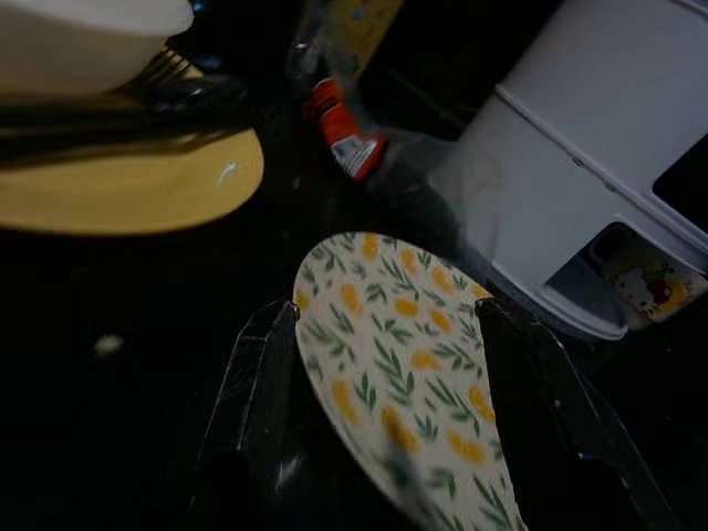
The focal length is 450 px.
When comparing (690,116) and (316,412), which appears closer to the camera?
(316,412)

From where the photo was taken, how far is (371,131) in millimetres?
338

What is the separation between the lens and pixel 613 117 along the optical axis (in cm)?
30.1

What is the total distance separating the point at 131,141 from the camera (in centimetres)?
20.8

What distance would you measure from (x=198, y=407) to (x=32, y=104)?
168 mm

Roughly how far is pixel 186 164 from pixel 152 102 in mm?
37

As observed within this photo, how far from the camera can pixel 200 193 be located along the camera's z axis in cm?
21.0

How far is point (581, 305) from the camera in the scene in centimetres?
38.6

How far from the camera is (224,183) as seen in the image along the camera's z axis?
0.224 m

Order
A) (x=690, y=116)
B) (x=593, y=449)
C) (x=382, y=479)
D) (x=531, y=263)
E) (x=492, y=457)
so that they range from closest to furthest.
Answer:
(x=593, y=449), (x=382, y=479), (x=492, y=457), (x=690, y=116), (x=531, y=263)

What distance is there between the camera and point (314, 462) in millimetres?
152

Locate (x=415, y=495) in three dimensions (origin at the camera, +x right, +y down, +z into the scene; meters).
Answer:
(0.021, 0.084, 0.160)

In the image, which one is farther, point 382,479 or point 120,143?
point 120,143

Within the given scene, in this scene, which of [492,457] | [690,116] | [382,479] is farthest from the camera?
[690,116]

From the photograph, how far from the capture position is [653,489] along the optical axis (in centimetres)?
6.0

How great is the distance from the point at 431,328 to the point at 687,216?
0.687 ft

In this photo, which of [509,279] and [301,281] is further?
[509,279]

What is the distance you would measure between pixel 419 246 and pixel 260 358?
0.250m

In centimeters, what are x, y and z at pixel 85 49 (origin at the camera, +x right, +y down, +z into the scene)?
(-10.5, -8.2, 17.5)

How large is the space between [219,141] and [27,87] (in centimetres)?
9.4

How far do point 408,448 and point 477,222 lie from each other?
0.176 metres

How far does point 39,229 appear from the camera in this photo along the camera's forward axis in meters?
0.141

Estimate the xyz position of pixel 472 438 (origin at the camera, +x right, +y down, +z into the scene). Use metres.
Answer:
(0.053, 0.081, 0.203)
